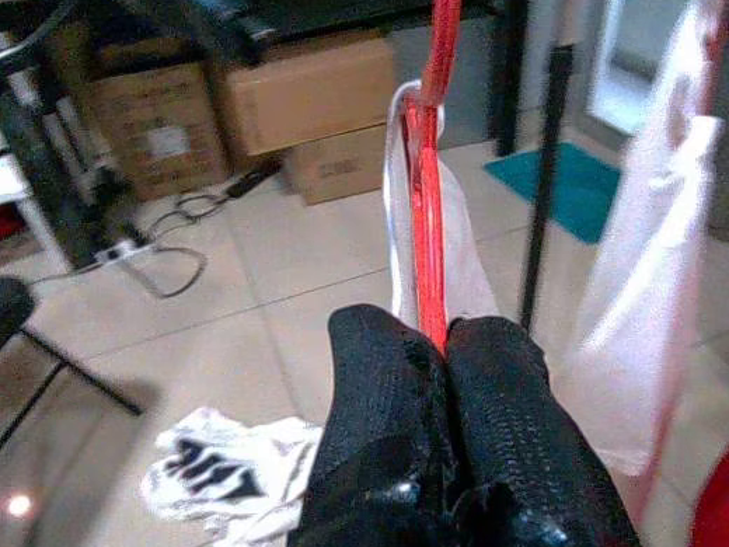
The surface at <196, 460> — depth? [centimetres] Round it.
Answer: 104 cm
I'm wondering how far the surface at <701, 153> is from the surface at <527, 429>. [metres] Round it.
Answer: 0.36 m
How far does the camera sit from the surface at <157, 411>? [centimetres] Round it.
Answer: 116 cm
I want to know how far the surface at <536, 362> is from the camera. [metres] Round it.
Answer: 0.08 m
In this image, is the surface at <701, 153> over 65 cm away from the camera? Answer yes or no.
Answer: no
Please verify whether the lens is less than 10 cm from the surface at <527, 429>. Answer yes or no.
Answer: yes
